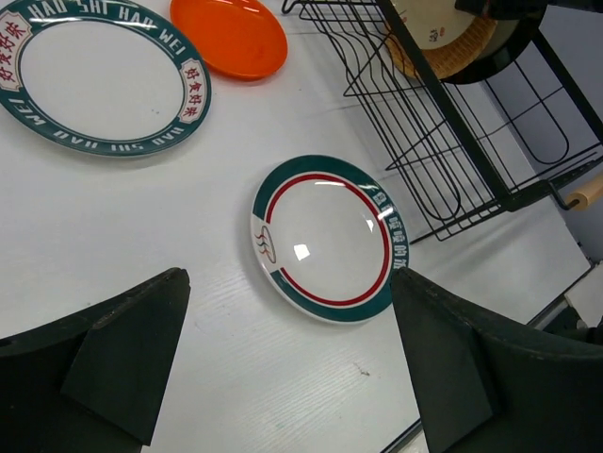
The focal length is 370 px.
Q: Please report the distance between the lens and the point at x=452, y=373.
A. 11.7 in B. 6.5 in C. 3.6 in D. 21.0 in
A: C
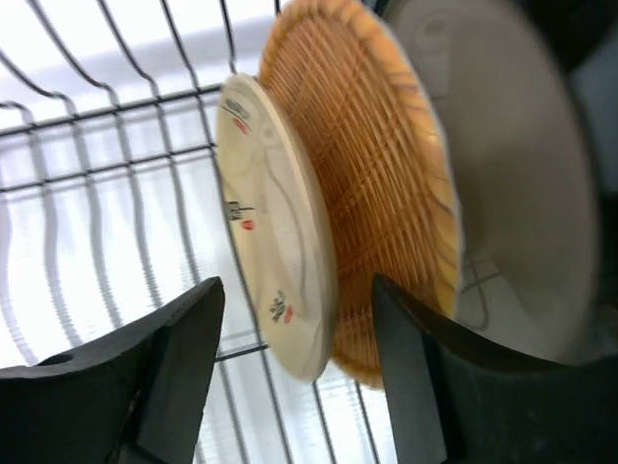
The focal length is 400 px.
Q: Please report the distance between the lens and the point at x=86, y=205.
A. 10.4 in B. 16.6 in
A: A
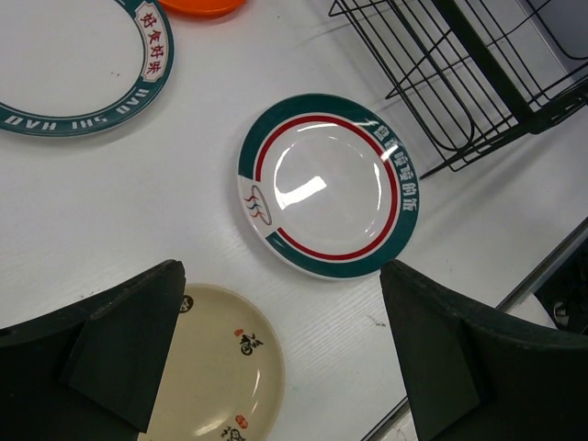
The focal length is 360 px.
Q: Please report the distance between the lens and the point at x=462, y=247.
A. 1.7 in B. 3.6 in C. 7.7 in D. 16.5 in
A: D
